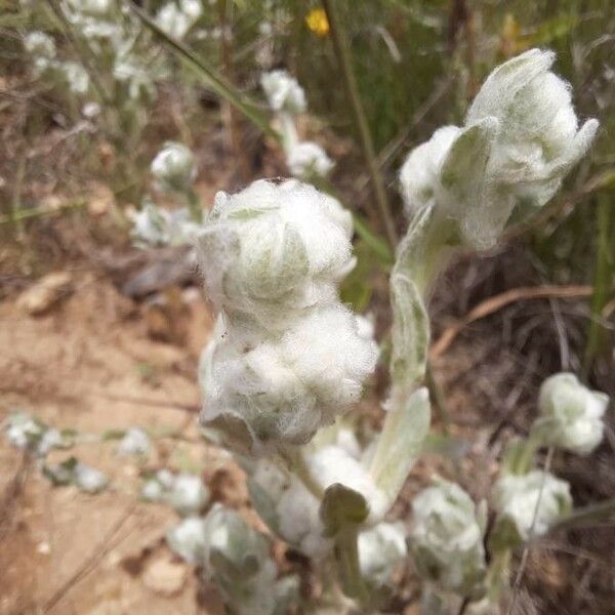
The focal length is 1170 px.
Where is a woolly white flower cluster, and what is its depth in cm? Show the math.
Pixel: (279, 316)
Endpoints: (277, 185), (281, 443)
Span in pixels = √((281 - 277)² + (443 - 185)²) = 258 px
Actual span ≈ 2.2 cm
Distance = focal length × actual span / span in pixels = 1170 × 2.2 / 258 = 10.0 cm
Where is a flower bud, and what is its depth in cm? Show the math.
Pixel: (530, 129)
Endpoints: (528, 51), (532, 205)
Span in pixels = √((532 - 528)² + (205 - 51)²) = 154 px
Actual span ≈ 1.4 cm
Distance = focal length × actual span / span in pixels = 1170 × 1.4 / 154 = 10.6 cm
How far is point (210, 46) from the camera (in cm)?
21.5
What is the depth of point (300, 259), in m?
0.095
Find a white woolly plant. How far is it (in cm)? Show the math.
Pixel: (484, 175)
Endpoints: (395, 304), (551, 52)
Span in pixels = √((551 - 395)² + (304 - 52)²) = 296 px
Actual span ≈ 2.7 cm
Distance = focal length × actual span / span in pixels = 1170 × 2.7 / 296 = 10.7 cm
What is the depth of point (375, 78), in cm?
21.1
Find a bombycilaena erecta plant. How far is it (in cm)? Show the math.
Pixel: (285, 116)
Endpoints: (273, 71), (314, 178)
Span in pixels = √((314 - 273)² + (178 - 71)²) = 115 px
Actual span ≈ 1.7 cm
Distance = focal length × actual span / span in pixels = 1170 × 1.7 / 115 = 17.3 cm
